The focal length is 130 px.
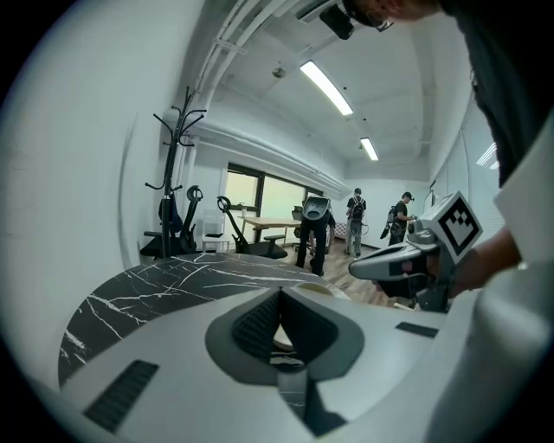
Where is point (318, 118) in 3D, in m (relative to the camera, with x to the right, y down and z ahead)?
(1.016, -2.504, 2.641)

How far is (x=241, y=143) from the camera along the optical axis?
193.6 cm

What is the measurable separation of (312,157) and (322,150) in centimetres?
65.4

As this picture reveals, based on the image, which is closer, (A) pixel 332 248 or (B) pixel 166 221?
(B) pixel 166 221

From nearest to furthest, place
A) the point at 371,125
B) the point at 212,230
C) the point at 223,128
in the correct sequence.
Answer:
1. the point at 223,128
2. the point at 212,230
3. the point at 371,125

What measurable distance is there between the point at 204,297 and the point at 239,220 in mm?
2530

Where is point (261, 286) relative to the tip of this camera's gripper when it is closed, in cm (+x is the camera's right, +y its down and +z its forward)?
(-5.9, 17.3, 30.6)

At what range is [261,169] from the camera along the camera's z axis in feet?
9.50

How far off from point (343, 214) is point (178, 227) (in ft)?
16.49

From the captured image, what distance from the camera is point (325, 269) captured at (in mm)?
2235

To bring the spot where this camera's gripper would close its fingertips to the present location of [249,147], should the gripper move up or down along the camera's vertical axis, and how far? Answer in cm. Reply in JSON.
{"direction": "up", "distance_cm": 134.4}

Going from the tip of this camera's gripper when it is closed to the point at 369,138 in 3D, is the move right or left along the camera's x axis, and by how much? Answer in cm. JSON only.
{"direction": "right", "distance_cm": 206.0}

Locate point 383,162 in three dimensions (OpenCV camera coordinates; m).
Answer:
(3.663, -2.024, 3.535)

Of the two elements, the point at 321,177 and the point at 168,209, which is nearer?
the point at 168,209

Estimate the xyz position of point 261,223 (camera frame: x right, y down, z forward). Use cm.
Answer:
(-22.8, 4.4, 199.6)

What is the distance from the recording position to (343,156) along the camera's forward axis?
428.8 centimetres

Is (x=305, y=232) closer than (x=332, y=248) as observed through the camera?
Yes

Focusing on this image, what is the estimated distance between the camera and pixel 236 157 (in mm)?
2389

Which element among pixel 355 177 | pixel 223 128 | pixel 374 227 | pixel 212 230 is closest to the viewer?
pixel 223 128

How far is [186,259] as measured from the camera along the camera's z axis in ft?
1.66

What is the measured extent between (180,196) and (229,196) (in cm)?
106.6

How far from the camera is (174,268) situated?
1.341 ft

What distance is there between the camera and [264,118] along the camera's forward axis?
2.34m

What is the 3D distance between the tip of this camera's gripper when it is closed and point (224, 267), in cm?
47.6

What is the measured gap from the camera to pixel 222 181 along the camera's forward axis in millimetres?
2193

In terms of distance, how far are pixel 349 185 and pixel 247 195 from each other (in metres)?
3.87

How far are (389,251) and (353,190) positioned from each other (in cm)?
510.5
